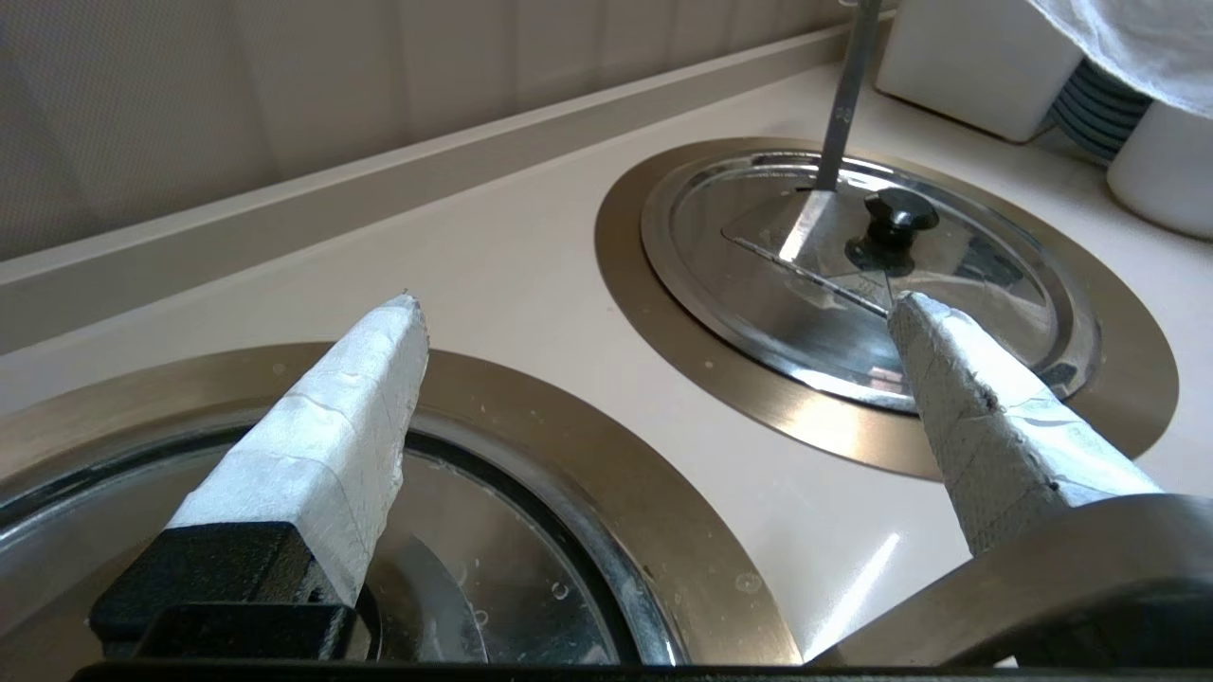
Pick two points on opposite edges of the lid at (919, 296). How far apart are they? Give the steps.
Actual size: about 24.3 cm
Opposite edges: (642, 215), (1098, 349)
Size in pixels = sqrt((1098 - 642)^2 + (349 - 215)^2) = 475 px
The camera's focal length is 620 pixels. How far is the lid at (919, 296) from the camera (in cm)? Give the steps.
Depth = focal length * actual size / size in pixels = 620 * 24.3 / 475 = 31.7 cm
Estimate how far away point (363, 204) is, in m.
0.31
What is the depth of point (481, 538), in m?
0.20
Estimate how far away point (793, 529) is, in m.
0.22
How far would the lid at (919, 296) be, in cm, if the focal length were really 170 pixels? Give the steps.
Depth = focal length * actual size / size in pixels = 170 * 24.3 / 475 = 8.7 cm
